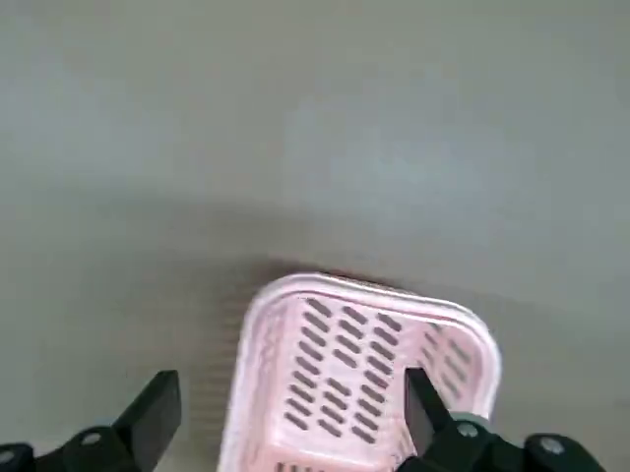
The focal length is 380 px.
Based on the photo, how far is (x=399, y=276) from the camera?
437 mm

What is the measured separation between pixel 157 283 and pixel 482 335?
1.157 ft

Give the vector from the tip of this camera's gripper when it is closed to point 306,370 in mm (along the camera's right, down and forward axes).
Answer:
(-3, 103, 295)

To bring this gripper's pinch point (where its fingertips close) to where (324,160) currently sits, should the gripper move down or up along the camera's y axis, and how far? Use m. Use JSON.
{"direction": "up", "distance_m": 0.141}

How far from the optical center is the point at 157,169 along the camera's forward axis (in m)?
0.434

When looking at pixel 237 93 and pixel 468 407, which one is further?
pixel 237 93

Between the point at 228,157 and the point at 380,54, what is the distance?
0.201 metres

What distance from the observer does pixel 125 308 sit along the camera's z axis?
45.3 cm

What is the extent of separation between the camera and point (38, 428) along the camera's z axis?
0.473 metres

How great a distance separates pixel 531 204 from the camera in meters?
0.423

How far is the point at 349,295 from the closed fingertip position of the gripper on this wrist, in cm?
13.5

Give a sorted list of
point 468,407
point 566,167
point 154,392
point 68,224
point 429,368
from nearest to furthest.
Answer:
point 154,392 → point 468,407 → point 429,368 → point 566,167 → point 68,224

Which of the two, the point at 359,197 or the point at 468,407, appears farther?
the point at 359,197

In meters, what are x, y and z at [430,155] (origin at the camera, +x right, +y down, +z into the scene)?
(0.127, -0.091, 0.422)

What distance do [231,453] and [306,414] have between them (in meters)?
0.166

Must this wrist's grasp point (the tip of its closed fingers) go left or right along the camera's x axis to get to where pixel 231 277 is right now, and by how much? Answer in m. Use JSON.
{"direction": "left", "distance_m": 0.090}

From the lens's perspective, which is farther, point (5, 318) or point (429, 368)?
point (5, 318)

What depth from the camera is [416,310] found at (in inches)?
11.24

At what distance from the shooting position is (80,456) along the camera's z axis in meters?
0.089

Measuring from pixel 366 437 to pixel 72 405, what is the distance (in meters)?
0.365

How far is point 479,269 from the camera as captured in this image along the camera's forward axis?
433mm

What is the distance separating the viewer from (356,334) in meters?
0.444

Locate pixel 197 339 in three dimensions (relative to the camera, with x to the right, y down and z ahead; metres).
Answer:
(-0.142, 0.122, 0.454)

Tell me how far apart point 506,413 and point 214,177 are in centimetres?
44.2

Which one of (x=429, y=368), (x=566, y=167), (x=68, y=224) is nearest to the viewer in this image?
(x=429, y=368)

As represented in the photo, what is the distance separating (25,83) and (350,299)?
0.443 m

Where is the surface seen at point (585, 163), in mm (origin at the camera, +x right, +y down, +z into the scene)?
(296, -82, 417)
